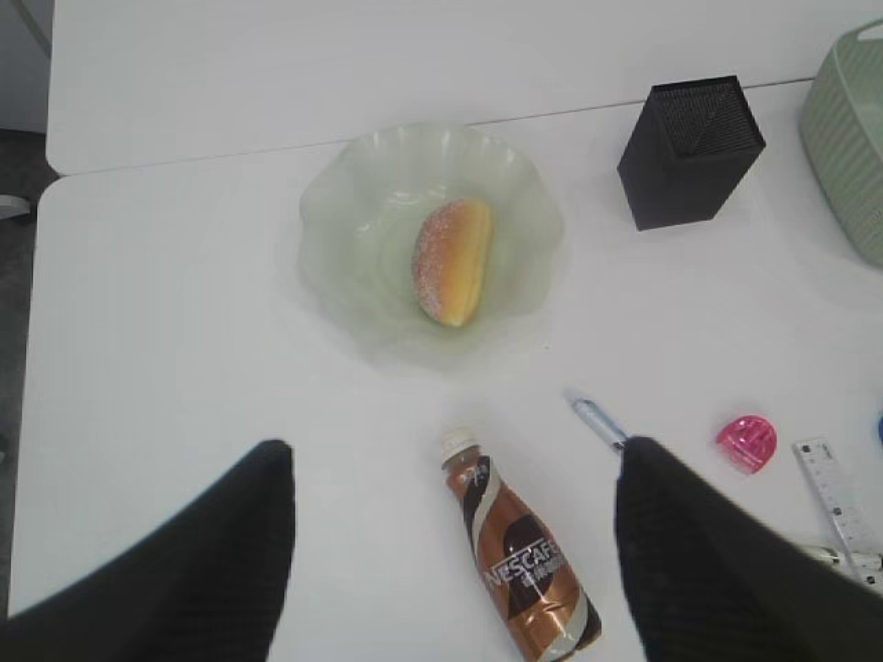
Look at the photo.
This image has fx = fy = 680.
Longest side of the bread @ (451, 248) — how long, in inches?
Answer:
Approx. 4.2 in.
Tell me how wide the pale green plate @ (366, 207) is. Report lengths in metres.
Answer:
Approx. 0.210 m.
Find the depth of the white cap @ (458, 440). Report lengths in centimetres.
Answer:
Approx. 50.2 cm.
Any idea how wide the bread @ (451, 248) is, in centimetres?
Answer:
Approx. 5.8 cm.
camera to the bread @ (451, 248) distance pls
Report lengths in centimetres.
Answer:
Approx. 54.0 cm.
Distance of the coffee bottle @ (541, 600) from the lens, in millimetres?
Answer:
Approx. 443 mm.
